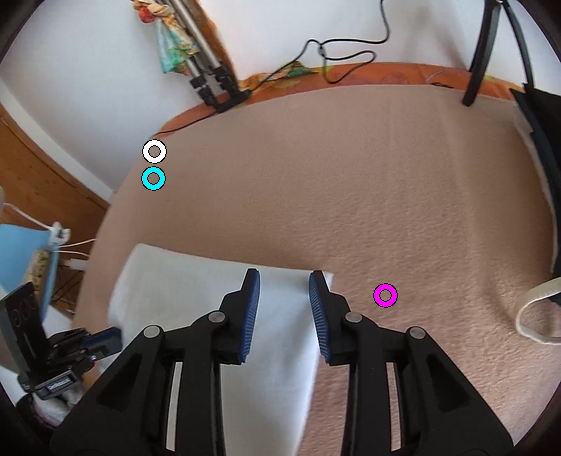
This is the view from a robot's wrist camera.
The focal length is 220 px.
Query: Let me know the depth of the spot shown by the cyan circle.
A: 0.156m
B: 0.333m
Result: B
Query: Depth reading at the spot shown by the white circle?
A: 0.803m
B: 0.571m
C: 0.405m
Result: C
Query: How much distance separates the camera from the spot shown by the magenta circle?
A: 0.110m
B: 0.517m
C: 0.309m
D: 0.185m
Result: A
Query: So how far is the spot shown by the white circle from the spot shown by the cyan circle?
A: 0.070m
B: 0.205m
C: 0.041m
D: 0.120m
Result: D
